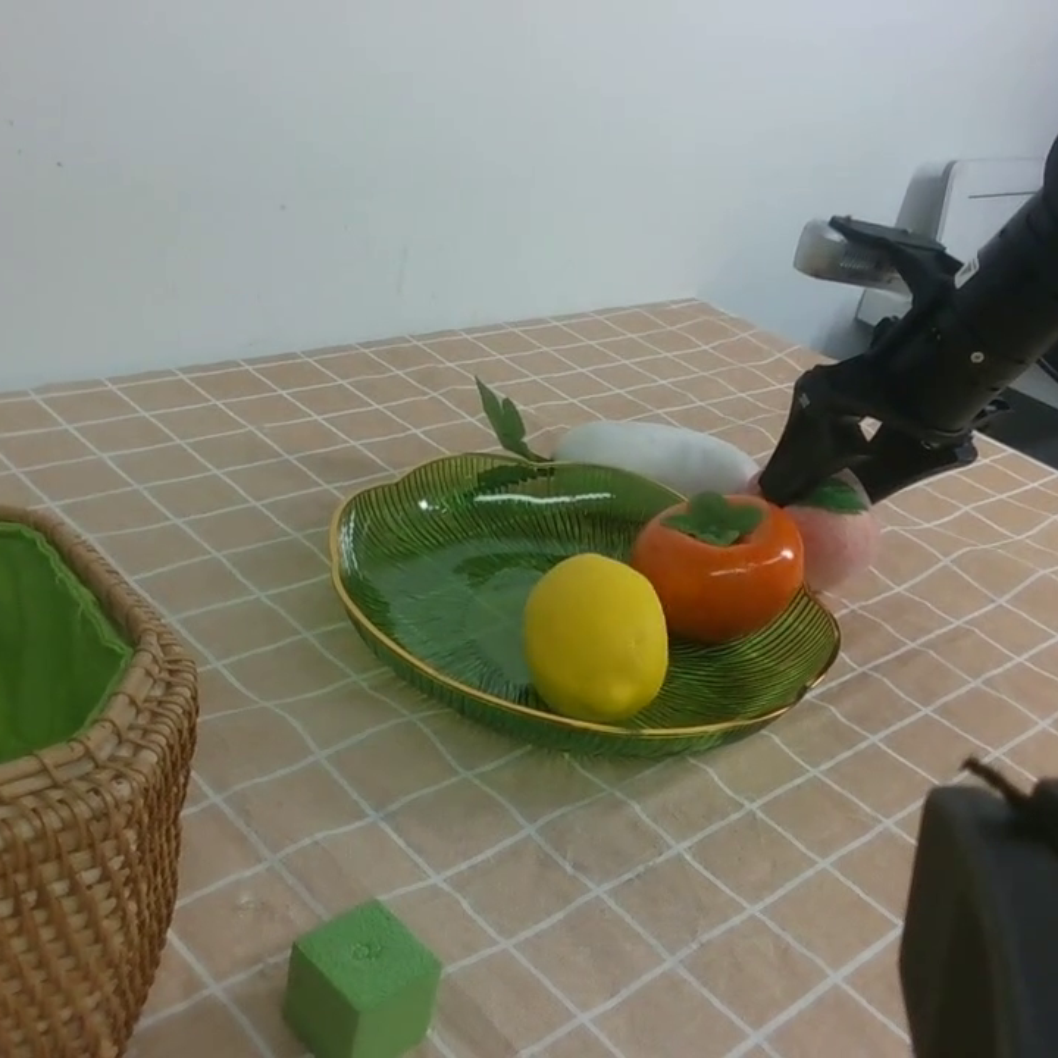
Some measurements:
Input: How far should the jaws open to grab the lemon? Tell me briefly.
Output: Somewhere near 6.2 cm.
